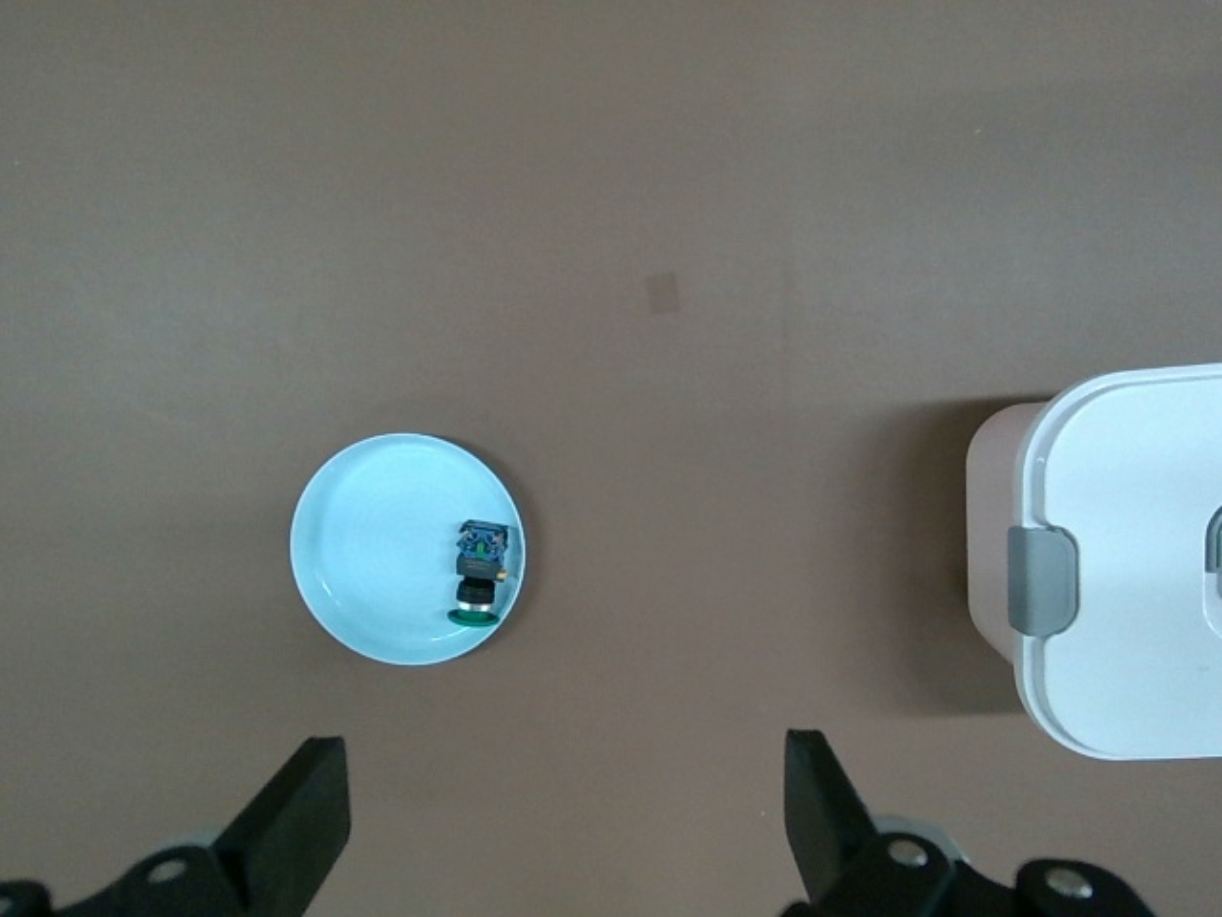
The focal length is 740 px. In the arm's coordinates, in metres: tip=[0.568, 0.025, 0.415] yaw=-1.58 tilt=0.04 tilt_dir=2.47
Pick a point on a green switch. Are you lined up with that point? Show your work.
Green switch: at (482, 570)
Going straight down, the gripper lands at: (619, 479)
Offset right in the picture ≈ -0.105 m
Offset up in the picture ≈ -0.064 m
Picture right, in the arm's axes = (cos(yaw), sin(yaw)) = (cos(-1.58), sin(-1.58)) = (-0.009, -1.000)
Picture up, in the arm's axes = (-sin(yaw), cos(yaw)) = (1.000, -0.009)
Move = offset right · picture right + offset up · picture up = -0.105 · (-0.009, -1.000) + (-0.064) · (1.000, -0.009) = (-0.063, 0.106) m
New position = tip + move = (0.568, 0.025) + (-0.063, 0.106) = (0.505, 0.131) m
Distance to move = √((-0.063)² + 0.106²) = 0.123 m
Lined up (within 0.02 m)? 0.123 ≥ 0.02, so no
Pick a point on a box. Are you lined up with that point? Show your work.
Box: at (1127, 554)
Going straight down, the gripper lands at: (619, 479)
Offset right in the picture ≈ 0.299 m
Offset up in the picture ≈ -0.027 m
Picture right, in the arm's axes = (cos(yaw), sin(yaw)) = (cos(-1.58), sin(-1.58)) = (-0.009, -1.000)
Picture up, in the arm's axes = (-sin(yaw), cos(yaw)) = (1.000, -0.009)
Move = offset right · picture right + offset up · picture up = 0.299 · (-0.009, -1.000) + (-0.027) · (1.000, -0.009) = (-0.030, -0.299) m
New position = tip + move = (0.568, 0.025) + (-0.030, -0.299) = (0.538, -0.274) m
Distance to move = √((-0.030)² + (-0.299)²) = 0.301 m
Lined up (within 0.02 m)? 0.301 ≥ 0.02, so no
